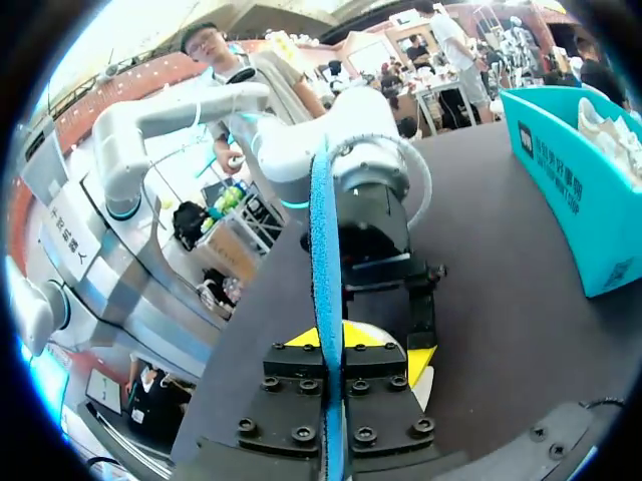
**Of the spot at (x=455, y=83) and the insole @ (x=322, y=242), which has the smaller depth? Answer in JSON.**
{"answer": "insole @ (x=322, y=242)"}

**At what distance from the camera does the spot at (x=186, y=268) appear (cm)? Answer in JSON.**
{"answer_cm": 195.1}

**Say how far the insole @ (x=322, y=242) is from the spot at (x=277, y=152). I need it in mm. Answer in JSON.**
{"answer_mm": 238}

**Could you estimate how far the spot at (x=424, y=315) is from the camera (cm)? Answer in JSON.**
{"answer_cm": 15.4}

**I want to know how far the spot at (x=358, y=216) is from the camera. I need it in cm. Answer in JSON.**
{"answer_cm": 15.0}

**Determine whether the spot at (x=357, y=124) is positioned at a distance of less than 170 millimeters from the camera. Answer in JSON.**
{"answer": false}

